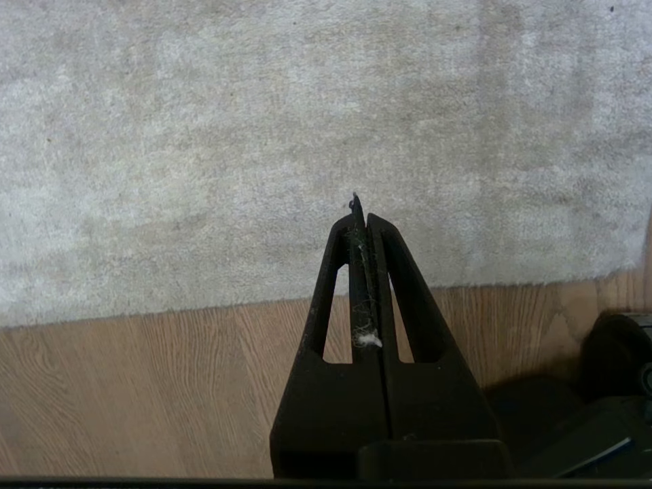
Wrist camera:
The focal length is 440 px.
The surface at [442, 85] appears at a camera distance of 431 mm.
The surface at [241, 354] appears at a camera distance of 571 mm.
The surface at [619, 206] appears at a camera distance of 460 mm.
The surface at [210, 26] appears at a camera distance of 418 mm.
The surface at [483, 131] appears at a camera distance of 446 mm.
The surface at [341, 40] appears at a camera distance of 419 mm.
